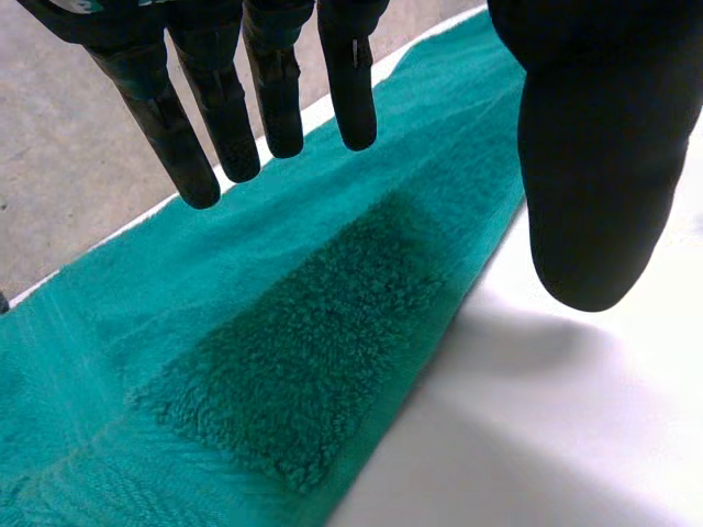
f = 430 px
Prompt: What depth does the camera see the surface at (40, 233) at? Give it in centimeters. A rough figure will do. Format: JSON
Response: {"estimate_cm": 57}

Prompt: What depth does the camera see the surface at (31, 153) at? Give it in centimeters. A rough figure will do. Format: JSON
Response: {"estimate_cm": 56}

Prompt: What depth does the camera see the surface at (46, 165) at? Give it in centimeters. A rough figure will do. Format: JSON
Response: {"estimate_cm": 57}

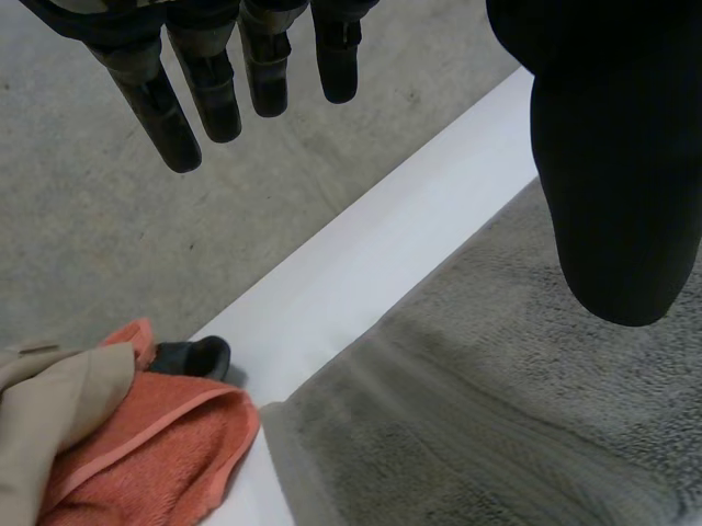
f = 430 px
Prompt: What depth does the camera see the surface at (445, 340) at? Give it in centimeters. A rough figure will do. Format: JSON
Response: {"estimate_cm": 27}

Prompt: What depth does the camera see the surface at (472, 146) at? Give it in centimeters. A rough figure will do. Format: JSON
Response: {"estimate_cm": 55}

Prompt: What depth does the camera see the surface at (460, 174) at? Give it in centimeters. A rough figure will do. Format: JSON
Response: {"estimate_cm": 49}

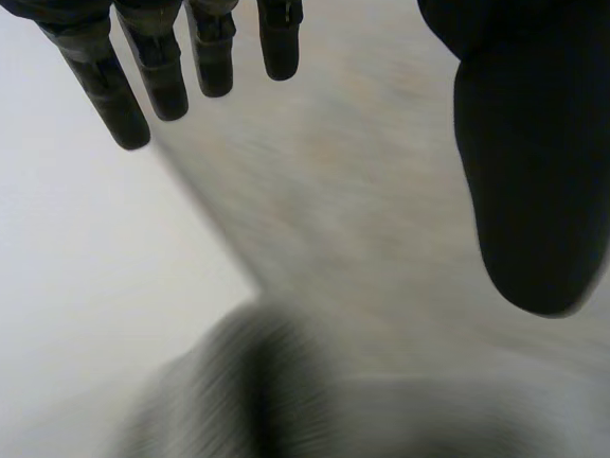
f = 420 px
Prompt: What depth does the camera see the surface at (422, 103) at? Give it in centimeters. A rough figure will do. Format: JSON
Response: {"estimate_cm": 51}

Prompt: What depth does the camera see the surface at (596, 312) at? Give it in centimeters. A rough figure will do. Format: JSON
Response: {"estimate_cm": 48}

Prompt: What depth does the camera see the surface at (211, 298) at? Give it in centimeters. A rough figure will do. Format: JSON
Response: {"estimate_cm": 52}

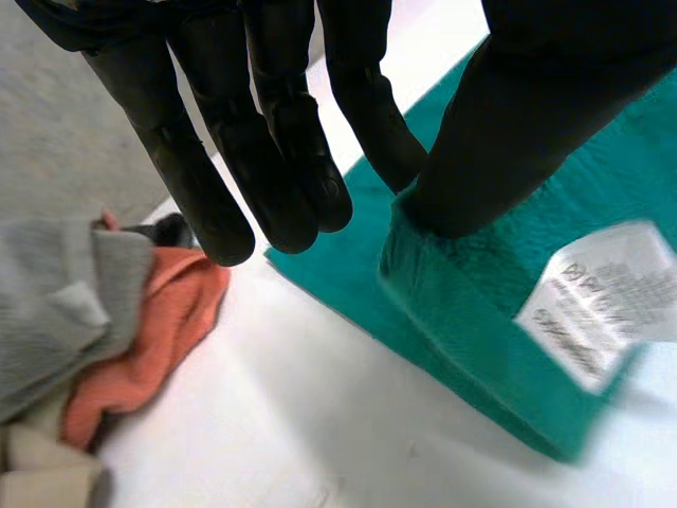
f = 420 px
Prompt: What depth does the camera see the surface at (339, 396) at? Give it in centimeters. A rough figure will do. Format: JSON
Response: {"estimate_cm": 25}

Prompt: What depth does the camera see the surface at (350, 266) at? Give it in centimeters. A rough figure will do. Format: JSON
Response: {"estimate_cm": 32}

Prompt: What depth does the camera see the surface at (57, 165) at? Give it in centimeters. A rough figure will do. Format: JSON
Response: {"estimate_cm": 57}

